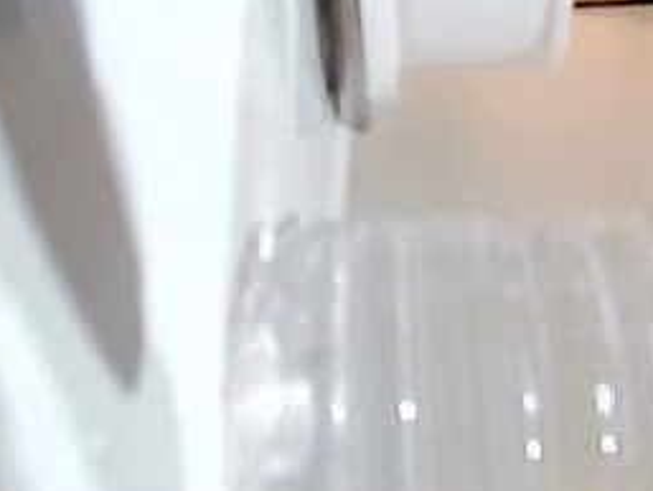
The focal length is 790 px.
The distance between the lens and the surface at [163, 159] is 12.3 cm.
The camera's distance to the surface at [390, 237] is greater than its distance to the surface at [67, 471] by 7.0 cm.
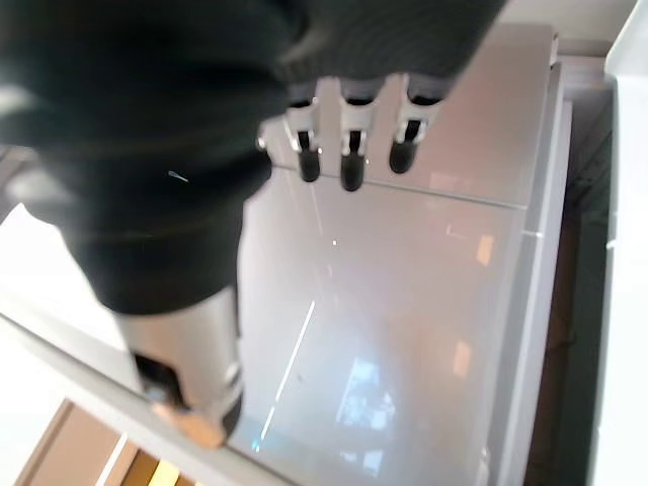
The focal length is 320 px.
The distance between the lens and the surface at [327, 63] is 6.6 cm.
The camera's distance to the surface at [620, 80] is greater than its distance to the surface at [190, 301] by 49.4 cm.
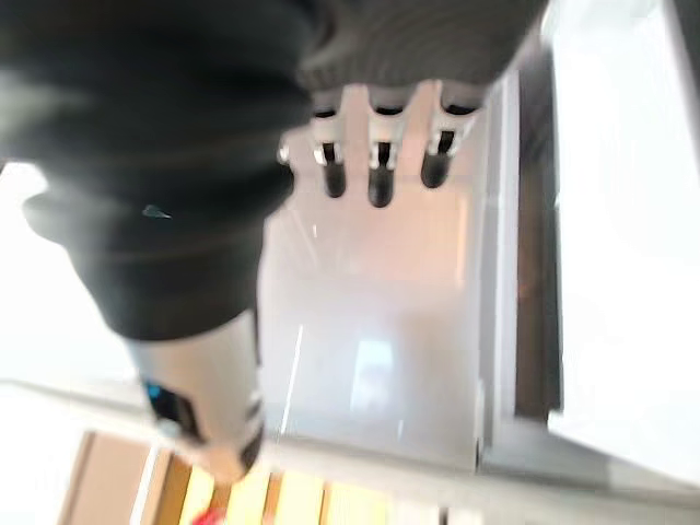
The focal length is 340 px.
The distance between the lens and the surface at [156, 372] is 6.7 cm.
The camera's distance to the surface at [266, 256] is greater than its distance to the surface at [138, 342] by 50.3 cm.
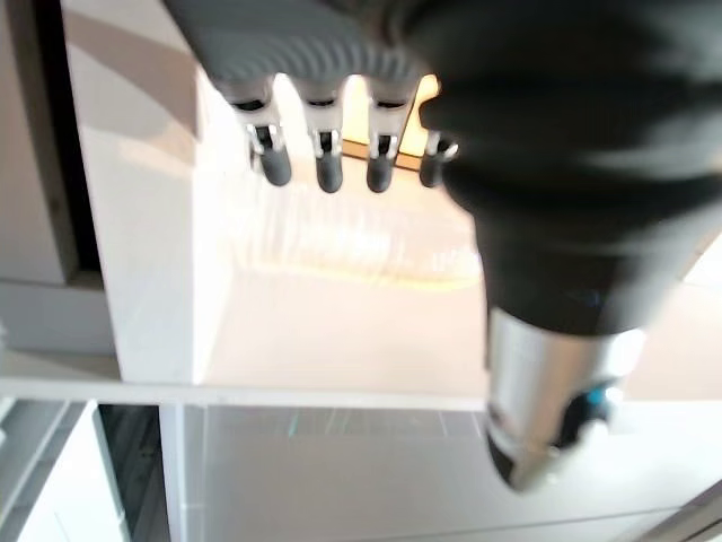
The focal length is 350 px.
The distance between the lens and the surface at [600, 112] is 4.6 cm.
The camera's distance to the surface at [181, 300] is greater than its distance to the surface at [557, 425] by 11.8 cm.
